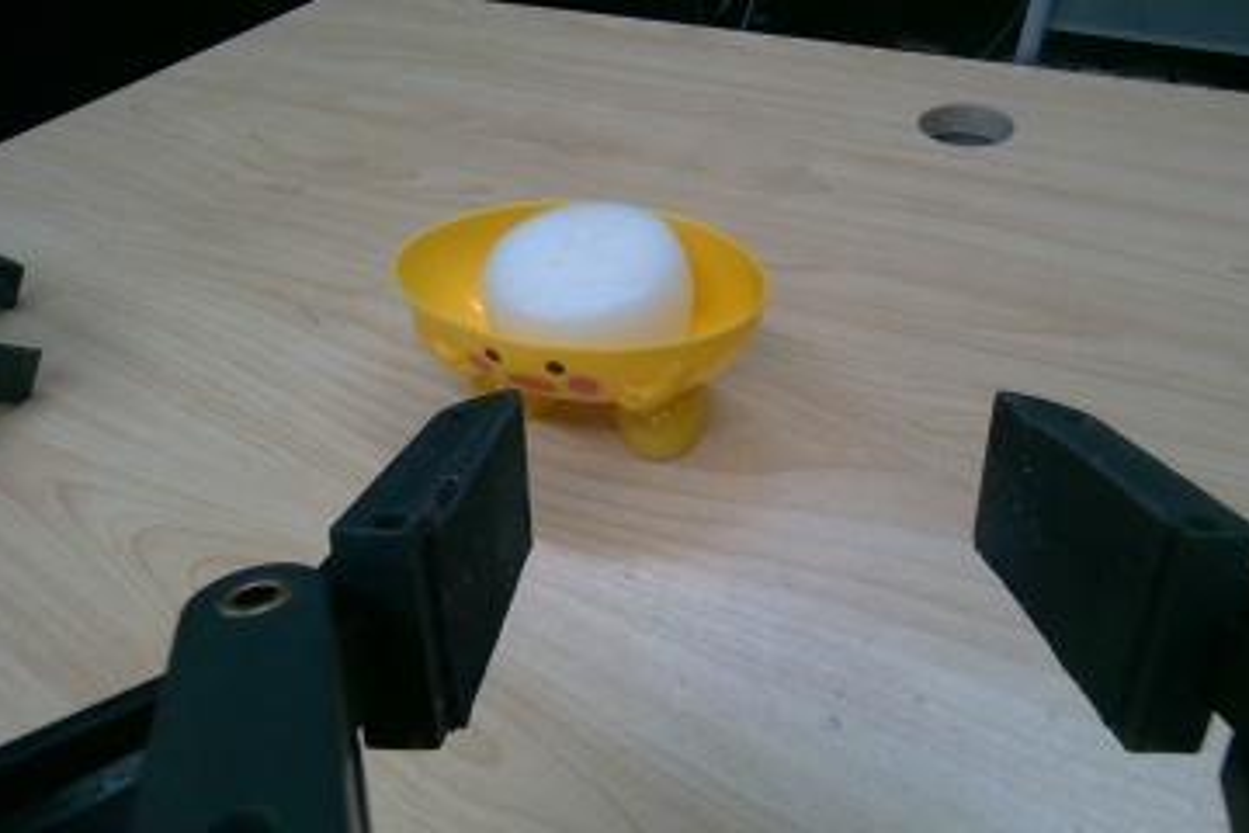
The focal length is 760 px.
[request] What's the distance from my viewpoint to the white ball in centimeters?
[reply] 22.1 cm
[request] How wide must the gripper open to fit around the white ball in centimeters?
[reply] 6.2 cm
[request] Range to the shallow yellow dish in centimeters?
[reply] 22.0 cm
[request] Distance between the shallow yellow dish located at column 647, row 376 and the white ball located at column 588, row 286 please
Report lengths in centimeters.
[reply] 3.2 cm
